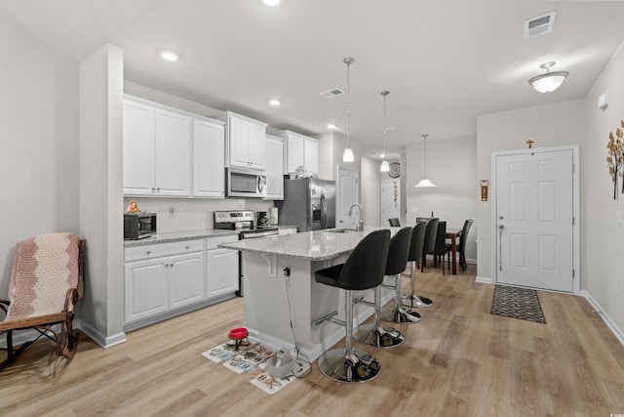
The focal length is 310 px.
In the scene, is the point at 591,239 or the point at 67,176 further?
the point at 591,239

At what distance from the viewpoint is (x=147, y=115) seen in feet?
11.1

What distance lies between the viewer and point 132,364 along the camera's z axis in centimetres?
240

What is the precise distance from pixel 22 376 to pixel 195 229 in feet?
7.28

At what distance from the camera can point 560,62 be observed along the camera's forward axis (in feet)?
10.3

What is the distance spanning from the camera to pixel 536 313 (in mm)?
3506

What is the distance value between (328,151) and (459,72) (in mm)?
2943

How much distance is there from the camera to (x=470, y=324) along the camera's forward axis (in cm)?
319

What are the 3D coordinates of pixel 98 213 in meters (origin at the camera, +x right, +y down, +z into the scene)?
(-1.95, 0.04, 2.82)

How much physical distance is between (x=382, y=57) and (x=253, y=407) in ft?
10.2

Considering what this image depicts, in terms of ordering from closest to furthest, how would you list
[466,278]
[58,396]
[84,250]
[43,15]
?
[58,396], [43,15], [84,250], [466,278]

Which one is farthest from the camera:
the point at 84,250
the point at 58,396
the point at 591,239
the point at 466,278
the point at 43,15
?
the point at 466,278

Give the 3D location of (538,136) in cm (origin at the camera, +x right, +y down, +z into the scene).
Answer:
(329, -105, 448)

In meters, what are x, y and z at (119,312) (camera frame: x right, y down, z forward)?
(-1.74, 0.93, 2.78)

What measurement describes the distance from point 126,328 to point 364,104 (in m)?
3.92

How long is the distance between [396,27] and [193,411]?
3.13 metres

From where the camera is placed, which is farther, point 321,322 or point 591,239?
point 591,239

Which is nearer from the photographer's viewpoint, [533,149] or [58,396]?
[58,396]

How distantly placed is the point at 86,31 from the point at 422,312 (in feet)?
14.0

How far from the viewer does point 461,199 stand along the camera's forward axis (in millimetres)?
6703

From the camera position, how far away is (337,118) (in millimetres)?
5113

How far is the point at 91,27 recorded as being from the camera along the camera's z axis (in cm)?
257

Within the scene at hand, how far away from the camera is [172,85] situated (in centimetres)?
371
